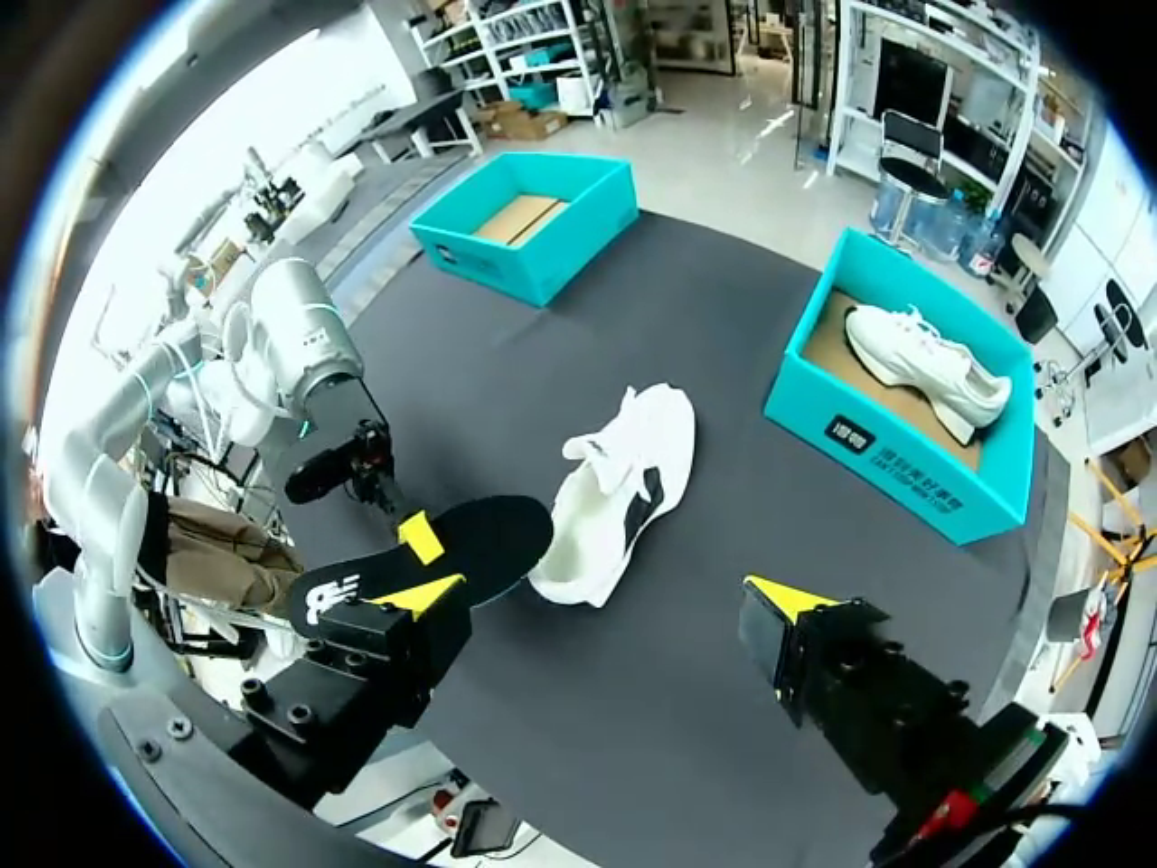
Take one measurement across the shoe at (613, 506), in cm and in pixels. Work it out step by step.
Actual size ≈ 26.7 cm
Edge pixels: (588, 603), (645, 390)
Apparent size = √((645 - 588)² + (603 - 390)²) = 220 px
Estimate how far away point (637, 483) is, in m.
0.39
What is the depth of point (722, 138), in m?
2.12
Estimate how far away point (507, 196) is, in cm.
77.4
